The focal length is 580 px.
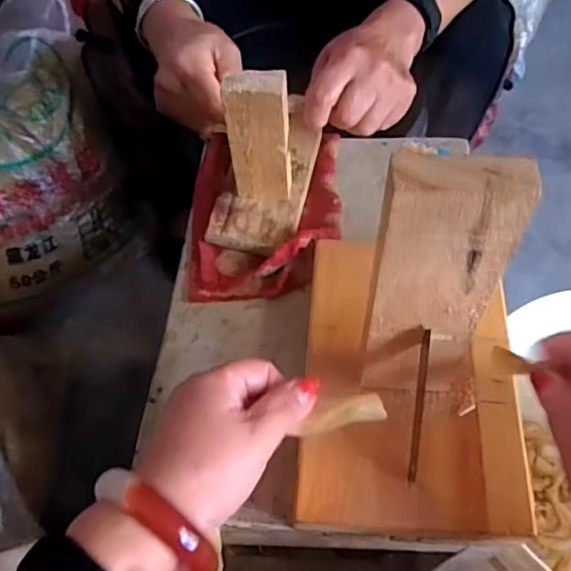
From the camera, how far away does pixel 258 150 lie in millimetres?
441

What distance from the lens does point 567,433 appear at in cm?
29.6

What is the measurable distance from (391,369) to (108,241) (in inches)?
26.59

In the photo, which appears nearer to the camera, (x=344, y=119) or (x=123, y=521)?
(x=123, y=521)

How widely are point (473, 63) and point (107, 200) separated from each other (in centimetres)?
55.8

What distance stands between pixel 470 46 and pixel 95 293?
2.186ft

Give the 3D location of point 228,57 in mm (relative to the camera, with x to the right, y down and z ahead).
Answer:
(-48, -193, 491)

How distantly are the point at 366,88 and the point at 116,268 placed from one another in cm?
62.0

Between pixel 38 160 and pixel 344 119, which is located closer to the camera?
pixel 344 119

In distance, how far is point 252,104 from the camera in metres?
0.400

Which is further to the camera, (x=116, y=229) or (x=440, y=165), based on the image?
(x=116, y=229)

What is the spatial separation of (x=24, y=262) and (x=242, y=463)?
663 mm

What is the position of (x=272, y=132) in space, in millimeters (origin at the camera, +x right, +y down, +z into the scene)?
(-9, -111, 422)

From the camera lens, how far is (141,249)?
98.1cm

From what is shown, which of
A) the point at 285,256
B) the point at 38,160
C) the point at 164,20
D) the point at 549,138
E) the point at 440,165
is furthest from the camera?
the point at 549,138

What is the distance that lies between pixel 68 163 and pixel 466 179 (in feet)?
2.350

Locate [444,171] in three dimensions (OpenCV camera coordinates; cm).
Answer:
(6.3, -4.5, 22.9)

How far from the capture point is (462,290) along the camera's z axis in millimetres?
282

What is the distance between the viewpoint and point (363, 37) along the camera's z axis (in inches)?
18.94

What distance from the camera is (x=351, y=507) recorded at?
34.6cm

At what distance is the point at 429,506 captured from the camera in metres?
0.346

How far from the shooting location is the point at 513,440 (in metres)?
0.361

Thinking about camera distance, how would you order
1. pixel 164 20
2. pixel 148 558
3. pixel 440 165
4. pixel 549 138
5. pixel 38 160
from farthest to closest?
pixel 549 138
pixel 38 160
pixel 164 20
pixel 148 558
pixel 440 165
